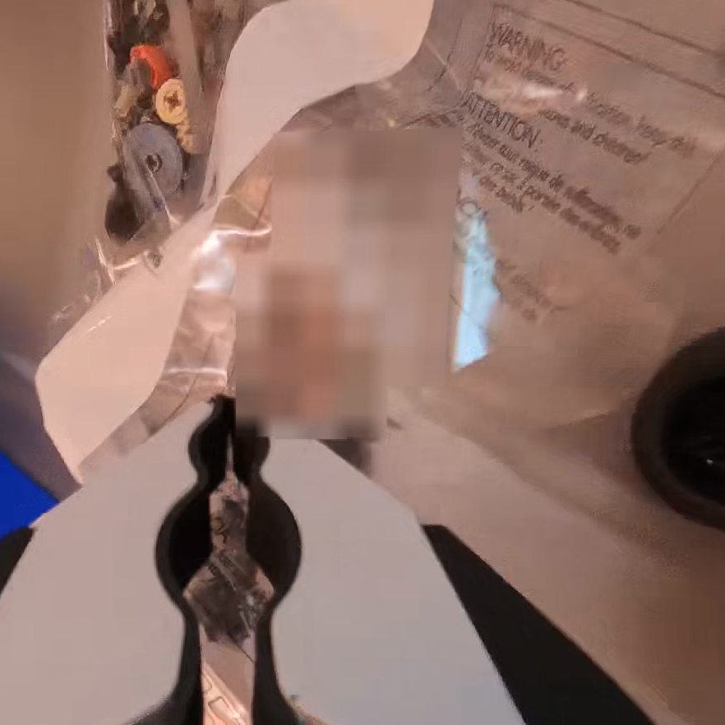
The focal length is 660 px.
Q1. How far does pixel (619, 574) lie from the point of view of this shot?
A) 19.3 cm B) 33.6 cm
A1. A) 19.3 cm

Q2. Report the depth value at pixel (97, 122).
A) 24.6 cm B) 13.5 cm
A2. A) 24.6 cm

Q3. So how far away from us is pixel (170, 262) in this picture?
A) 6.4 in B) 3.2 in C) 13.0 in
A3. A) 6.4 in

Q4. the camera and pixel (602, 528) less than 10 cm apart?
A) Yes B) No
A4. B) No

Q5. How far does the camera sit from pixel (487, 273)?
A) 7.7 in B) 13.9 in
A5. A) 7.7 in

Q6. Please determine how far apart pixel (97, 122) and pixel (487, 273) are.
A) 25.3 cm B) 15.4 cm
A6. B) 15.4 cm

